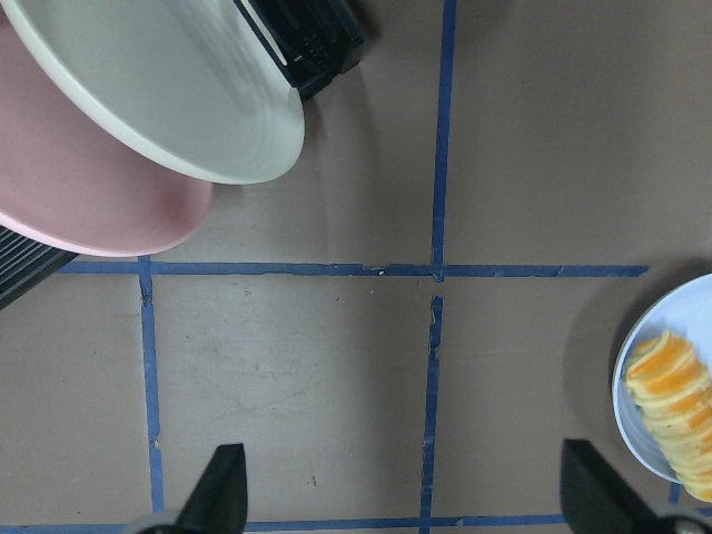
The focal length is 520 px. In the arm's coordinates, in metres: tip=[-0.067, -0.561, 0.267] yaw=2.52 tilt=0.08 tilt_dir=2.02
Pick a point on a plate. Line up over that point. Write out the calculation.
Plate: at (174, 77)
Where the gripper would land: (352, 288)
Offset right in the picture ≈ -0.107 m
Offset up in the picture ≈ 0.150 m
Picture right, in the arm's axes = (cos(yaw), sin(yaw)) = (cos(2.52), sin(2.52)) = (-0.813, 0.582)
Picture up, in the arm's axes = (-sin(yaw), cos(yaw)) = (-0.582, -0.813)
Move = offset right · picture right + offset up · picture up = -0.107 · (-0.813, 0.582) + 0.150 · (-0.582, -0.813) = (0.000, -0.184) m
Goal = tip + move = (-0.067, -0.561) + (0.000, -0.184) = (-0.067, -0.745) m
Distance to move = √(0.000² + (-0.184)²) = 0.184 m
Lined up already (within 0.02 m)? 0.184 ≥ 0.02, so no
